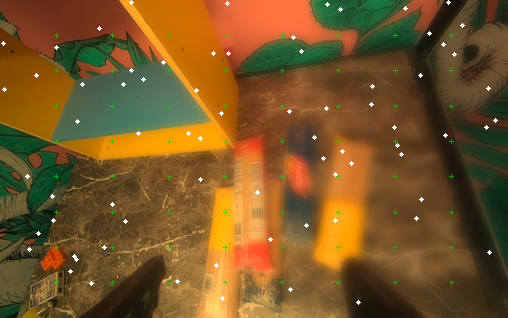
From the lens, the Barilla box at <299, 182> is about 15.6 in away.
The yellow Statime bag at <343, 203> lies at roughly 14.8 in from the camera.
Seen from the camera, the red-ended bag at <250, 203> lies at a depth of 15.7 in.
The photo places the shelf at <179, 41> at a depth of 10.7 in.
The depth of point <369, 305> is 2.7 in.
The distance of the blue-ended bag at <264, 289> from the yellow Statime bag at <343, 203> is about 9.1 in.
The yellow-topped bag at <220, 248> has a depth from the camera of 16.0 in.
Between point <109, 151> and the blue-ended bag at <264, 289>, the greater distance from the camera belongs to point <109, 151>.
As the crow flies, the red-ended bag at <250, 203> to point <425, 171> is 15.1 in.
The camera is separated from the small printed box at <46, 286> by 19.6 in.
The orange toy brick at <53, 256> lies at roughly 21.0 in from the camera.
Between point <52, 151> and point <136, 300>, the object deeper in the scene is point <52, 151>.
